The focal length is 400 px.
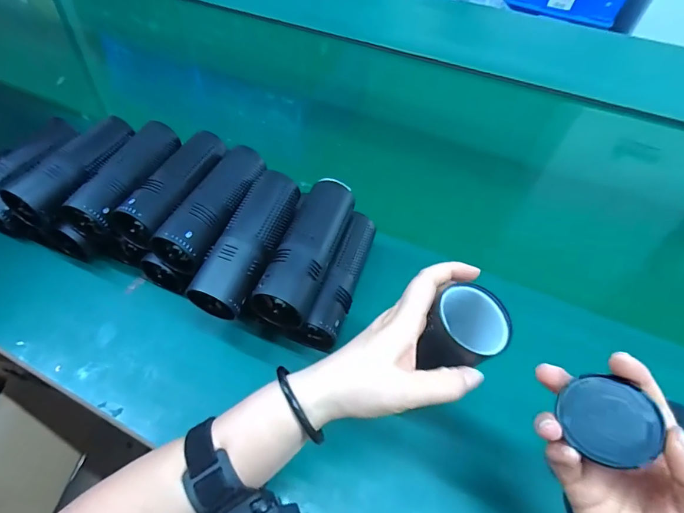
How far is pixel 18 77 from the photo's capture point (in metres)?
0.764

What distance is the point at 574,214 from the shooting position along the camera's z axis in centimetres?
200.6

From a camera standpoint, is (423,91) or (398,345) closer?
(398,345)

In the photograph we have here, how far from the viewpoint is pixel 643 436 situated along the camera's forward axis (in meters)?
0.237

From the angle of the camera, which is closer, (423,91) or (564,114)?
(564,114)

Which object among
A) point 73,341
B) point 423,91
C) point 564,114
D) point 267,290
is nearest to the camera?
point 267,290

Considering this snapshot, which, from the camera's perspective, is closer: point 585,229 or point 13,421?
point 13,421

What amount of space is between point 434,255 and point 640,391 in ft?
7.099

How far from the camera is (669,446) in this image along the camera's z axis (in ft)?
0.757

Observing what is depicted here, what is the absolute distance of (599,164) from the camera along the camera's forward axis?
189.2 centimetres

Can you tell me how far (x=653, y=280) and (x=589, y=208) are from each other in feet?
1.410

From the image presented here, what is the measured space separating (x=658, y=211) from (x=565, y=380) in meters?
1.960

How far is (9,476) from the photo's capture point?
0.661m

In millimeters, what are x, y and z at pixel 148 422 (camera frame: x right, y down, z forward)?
(-186, 159, 365)

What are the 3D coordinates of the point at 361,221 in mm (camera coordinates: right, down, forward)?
(22, -42, 485)

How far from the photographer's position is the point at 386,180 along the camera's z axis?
2553mm

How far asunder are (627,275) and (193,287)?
1.866 metres

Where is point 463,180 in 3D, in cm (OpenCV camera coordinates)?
(68.7, -44.0, 237.3)

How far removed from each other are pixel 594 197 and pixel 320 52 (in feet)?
4.995

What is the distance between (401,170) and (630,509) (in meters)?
2.267

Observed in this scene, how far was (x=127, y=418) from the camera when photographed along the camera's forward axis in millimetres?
367

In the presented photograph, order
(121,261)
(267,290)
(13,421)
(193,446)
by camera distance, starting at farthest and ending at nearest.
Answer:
1. (13,421)
2. (121,261)
3. (267,290)
4. (193,446)

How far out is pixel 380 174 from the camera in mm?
2588
